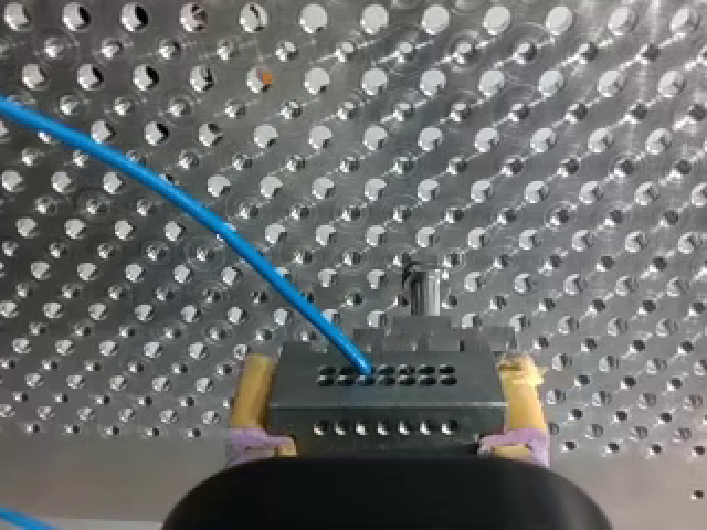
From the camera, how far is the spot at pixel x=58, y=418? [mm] 331 mm
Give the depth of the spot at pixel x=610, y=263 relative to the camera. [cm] 26.6 cm
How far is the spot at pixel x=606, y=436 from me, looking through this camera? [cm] 30.9 cm
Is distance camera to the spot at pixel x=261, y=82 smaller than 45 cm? yes
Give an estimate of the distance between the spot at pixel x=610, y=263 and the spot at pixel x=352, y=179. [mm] 110 mm
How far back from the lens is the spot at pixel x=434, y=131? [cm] 24.6 cm
